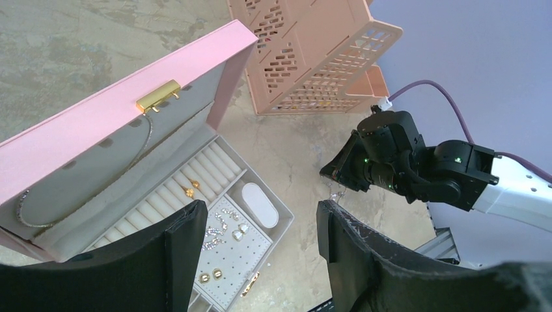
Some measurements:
camera frame (x right, y down, z forward): where is the glossy gold metal clasp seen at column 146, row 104 relative to the fingertip point, in metres?
[-0.077, -0.059, 0.028]
